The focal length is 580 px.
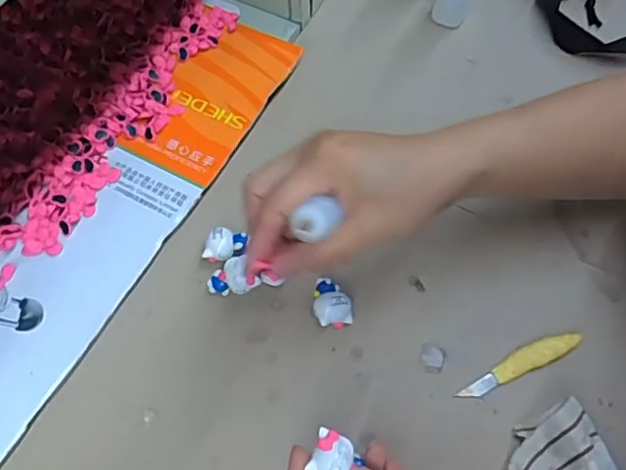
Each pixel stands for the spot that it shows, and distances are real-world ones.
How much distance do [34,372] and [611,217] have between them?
419 millimetres

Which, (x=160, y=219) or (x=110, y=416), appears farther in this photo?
(x=160, y=219)

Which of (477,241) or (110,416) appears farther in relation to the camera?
(477,241)

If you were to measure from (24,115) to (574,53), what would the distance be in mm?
471

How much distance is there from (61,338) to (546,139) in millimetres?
332

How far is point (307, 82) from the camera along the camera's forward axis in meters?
0.552

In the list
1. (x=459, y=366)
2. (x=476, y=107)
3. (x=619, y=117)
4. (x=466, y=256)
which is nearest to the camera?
(x=619, y=117)

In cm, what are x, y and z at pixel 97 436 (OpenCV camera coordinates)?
(-13.5, 12.6, 36.3)

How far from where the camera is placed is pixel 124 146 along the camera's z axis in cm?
45.4

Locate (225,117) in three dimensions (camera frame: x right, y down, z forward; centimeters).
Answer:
(-7.1, -9.5, 46.9)

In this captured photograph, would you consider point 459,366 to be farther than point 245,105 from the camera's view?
No

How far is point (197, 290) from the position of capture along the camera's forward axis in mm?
413

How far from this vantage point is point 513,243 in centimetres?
43.7

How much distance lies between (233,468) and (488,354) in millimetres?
184

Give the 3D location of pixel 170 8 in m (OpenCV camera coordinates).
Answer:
(-0.125, -0.199, 0.509)

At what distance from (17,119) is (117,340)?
0.196 metres

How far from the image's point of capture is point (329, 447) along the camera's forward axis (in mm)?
302

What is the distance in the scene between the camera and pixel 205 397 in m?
0.383

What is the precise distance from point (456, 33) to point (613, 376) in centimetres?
33.1

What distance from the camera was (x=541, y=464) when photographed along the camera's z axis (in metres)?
0.341

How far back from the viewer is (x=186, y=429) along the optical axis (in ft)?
1.225

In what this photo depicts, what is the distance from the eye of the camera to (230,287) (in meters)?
0.404

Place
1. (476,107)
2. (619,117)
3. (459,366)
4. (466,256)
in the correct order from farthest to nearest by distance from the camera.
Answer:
(476,107) → (466,256) → (459,366) → (619,117)
